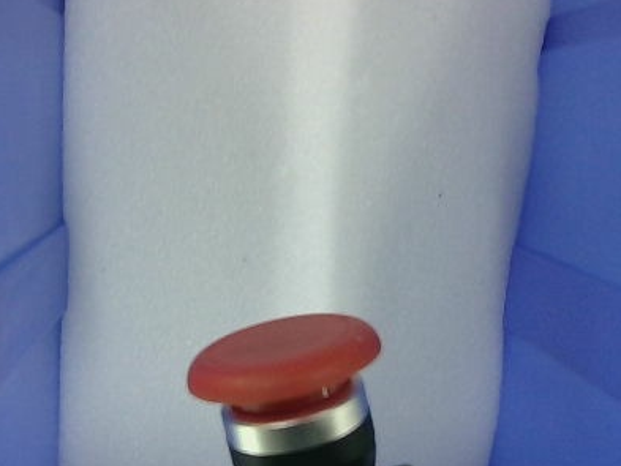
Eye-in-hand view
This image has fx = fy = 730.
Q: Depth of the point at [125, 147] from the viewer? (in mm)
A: Around 264 mm
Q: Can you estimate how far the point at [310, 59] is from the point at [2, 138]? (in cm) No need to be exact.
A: Around 12 cm
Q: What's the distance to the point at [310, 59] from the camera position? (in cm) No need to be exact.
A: Around 27 cm
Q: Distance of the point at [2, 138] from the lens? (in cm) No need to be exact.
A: Around 19 cm
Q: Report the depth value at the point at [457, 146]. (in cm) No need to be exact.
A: Around 28 cm
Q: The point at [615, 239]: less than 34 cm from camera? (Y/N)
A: Y
